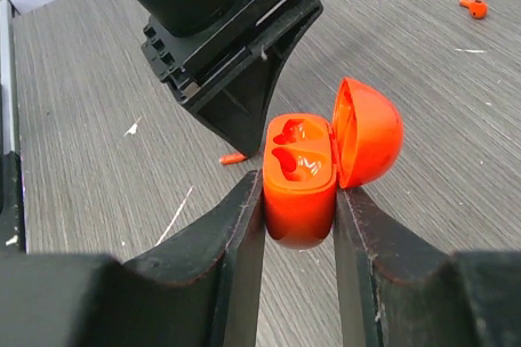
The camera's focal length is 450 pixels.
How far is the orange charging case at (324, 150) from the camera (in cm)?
12.2
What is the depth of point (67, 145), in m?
0.390
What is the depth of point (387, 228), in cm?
9.5
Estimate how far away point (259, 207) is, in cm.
11.9
